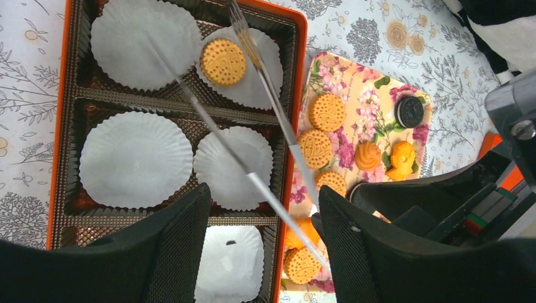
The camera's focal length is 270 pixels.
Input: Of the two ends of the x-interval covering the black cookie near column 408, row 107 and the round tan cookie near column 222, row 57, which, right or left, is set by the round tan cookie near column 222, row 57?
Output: left
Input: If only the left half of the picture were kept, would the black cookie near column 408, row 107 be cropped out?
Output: yes
